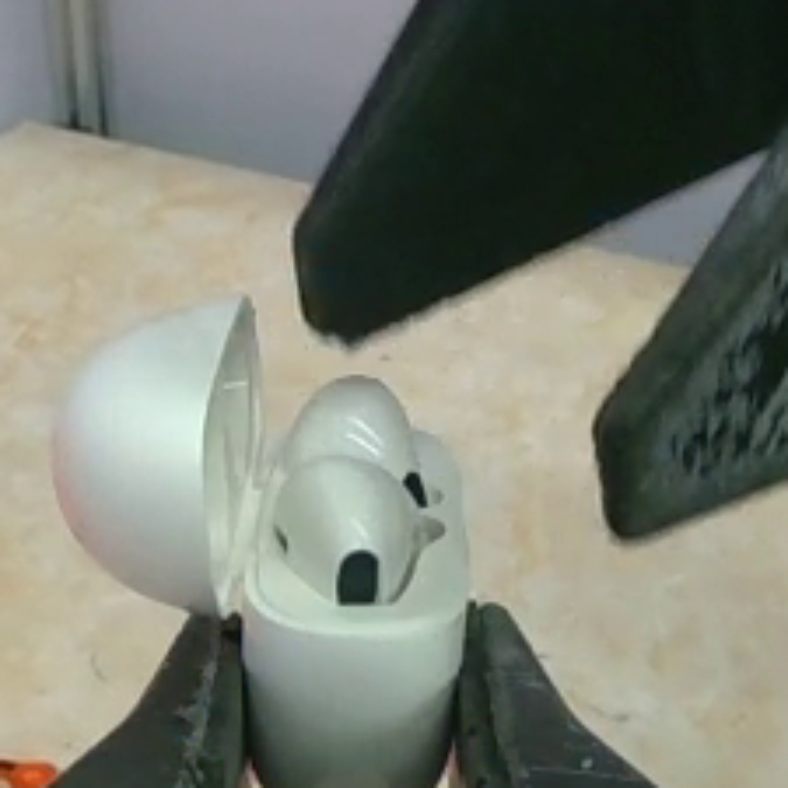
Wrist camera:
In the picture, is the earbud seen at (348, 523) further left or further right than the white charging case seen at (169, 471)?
Right.
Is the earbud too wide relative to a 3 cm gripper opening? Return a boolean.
False
